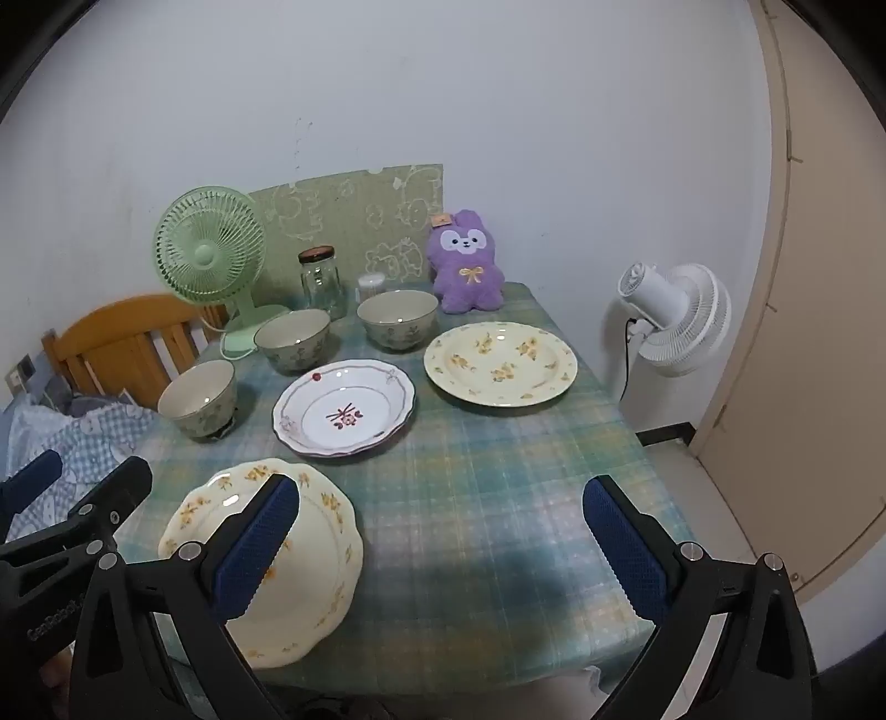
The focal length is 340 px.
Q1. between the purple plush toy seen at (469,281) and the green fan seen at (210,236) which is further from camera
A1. the purple plush toy

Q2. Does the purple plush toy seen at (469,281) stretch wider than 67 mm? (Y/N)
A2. Y

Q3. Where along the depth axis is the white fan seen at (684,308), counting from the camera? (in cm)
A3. about 60.9 cm

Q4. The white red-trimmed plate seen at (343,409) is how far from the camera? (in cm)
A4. about 42.3 cm

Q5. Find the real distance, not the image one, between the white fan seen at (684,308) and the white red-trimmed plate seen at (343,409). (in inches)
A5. about 28.5 in

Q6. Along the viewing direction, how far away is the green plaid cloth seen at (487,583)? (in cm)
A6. about 24.4 cm

